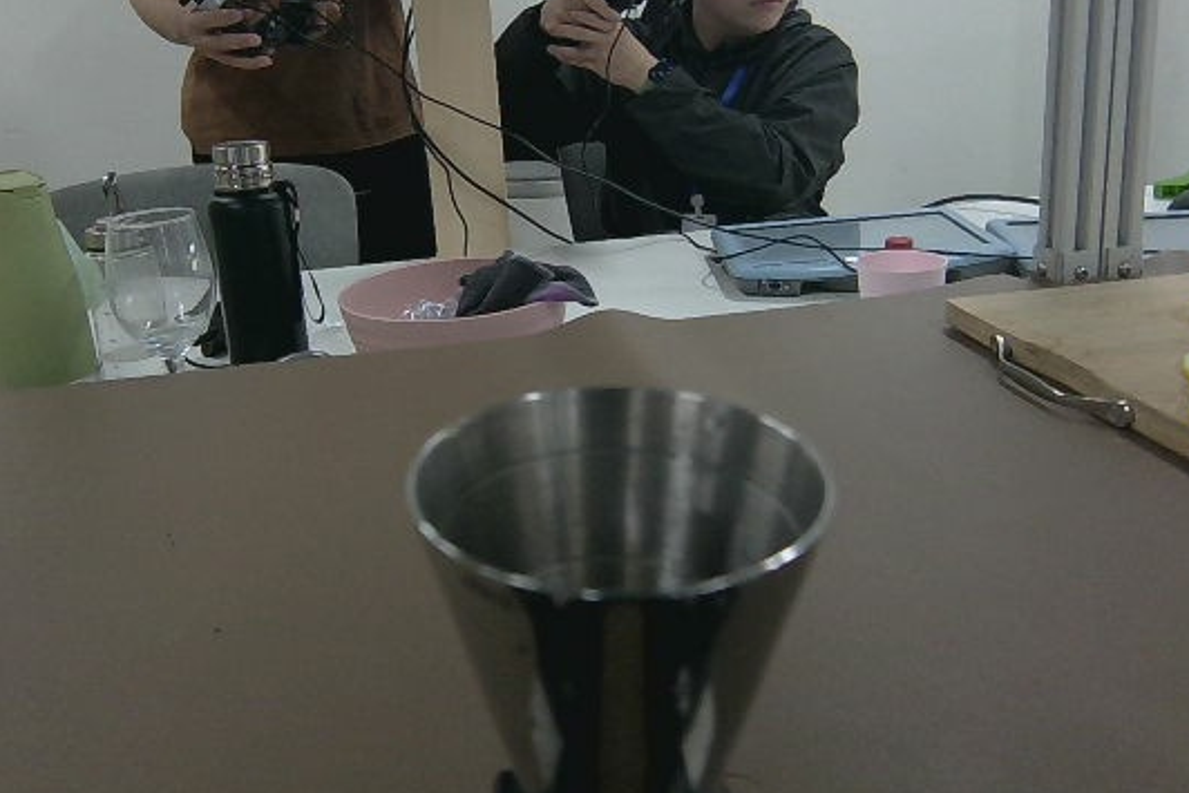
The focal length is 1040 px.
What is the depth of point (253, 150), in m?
0.890
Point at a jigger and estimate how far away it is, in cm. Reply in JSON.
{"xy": [617, 534], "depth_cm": 22.7}
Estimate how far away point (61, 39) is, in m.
2.385
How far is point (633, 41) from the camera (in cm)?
136.1
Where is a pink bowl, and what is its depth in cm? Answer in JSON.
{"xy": [360, 309], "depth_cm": 89.2}
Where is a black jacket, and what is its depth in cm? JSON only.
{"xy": [763, 153], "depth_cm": 140.6}
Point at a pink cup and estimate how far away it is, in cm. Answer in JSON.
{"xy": [897, 271], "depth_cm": 94.5}
